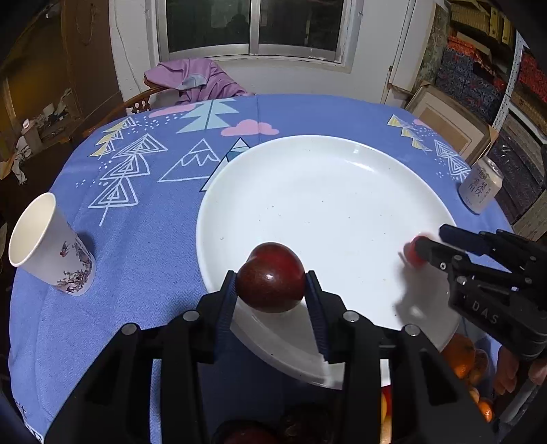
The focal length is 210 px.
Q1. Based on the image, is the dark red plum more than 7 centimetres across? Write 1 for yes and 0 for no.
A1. 0

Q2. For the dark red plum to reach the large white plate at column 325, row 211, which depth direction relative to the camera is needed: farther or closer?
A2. farther

